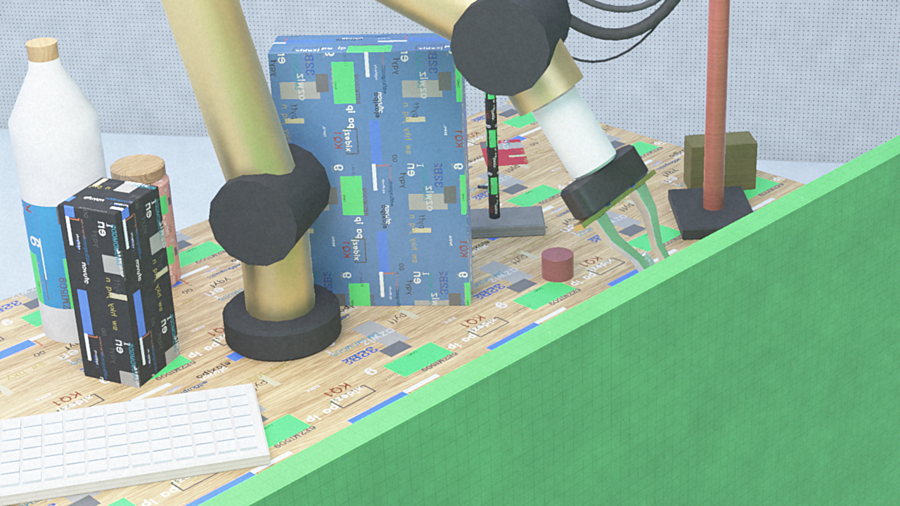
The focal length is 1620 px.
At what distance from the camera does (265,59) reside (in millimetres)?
4535

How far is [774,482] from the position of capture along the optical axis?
122.9 cm

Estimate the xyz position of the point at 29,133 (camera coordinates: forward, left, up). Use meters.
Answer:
(1.576, 0.410, 0.117)

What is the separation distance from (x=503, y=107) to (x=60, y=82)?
80.7 cm

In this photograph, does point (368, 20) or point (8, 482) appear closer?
point (8, 482)

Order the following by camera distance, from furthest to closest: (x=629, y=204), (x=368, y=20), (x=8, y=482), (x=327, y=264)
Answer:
(x=368, y=20), (x=629, y=204), (x=327, y=264), (x=8, y=482)

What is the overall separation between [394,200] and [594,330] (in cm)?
68.1

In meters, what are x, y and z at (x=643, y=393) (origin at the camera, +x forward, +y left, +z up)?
(1.067, -0.128, -0.093)

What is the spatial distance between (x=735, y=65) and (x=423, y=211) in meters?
2.739

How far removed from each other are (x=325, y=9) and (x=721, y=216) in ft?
8.963

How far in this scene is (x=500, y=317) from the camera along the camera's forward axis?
1686mm

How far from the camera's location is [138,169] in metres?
1.720

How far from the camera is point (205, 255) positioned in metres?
1.853

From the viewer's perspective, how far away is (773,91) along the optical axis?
13.987 feet

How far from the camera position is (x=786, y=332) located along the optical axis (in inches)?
46.36

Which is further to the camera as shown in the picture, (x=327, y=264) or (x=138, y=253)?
(x=327, y=264)

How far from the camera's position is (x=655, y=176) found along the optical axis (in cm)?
200.5
